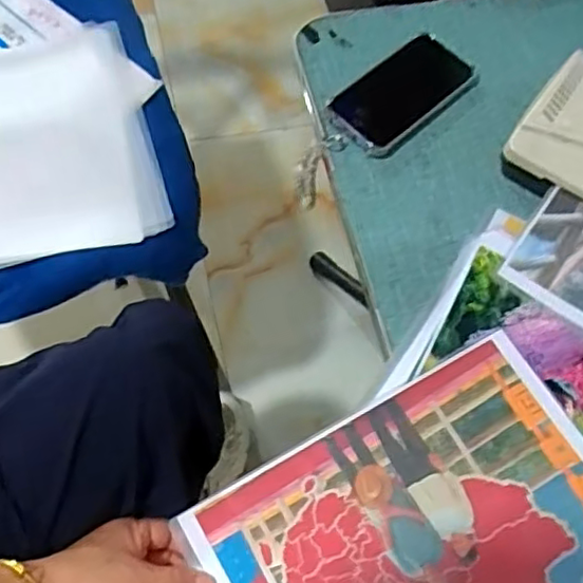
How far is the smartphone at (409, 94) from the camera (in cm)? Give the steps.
Opposite edges: (347, 134), (453, 52)
Real span across the view ~ 12.9 cm
Span in the image = sqrt((453 - 347)**2 + (134 - 52)**2) = 134 px
Focal length ~ 680 px
Depth = focal length * real span / span in the image = 680 * 12.9 / 134 = 65.5 cm
